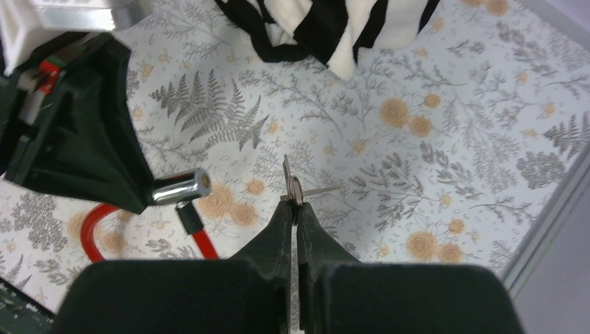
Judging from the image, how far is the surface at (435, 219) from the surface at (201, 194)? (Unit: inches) 12.3 in
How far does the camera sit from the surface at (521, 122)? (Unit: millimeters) 410 mm
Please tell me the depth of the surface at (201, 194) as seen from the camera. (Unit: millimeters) 239 mm
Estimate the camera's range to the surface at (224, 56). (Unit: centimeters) 39.7 cm
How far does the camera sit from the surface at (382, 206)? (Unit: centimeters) 40.0 cm
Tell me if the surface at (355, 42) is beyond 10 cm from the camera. Yes
